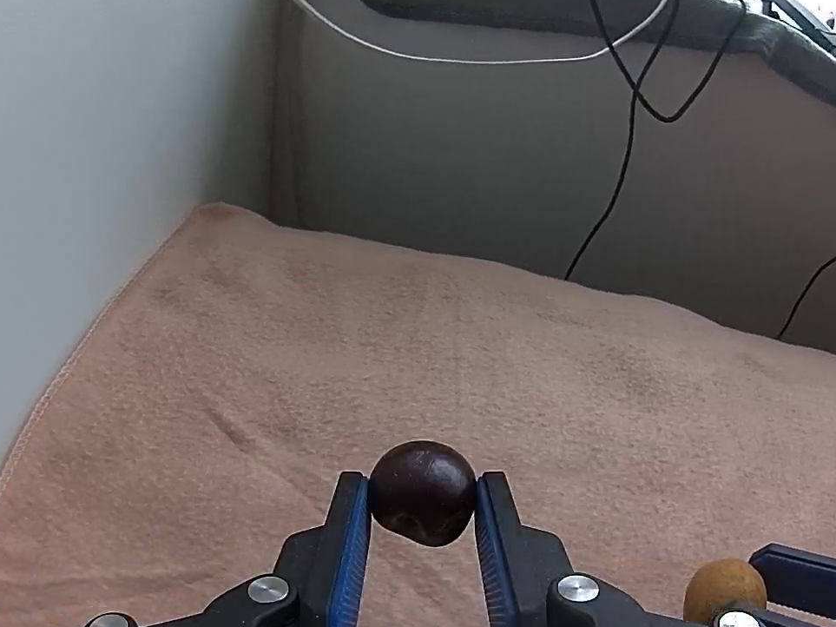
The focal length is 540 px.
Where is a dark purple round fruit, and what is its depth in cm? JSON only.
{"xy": [421, 480], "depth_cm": 11.3}
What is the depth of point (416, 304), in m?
0.259
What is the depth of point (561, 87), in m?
0.346
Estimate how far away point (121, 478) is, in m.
0.162
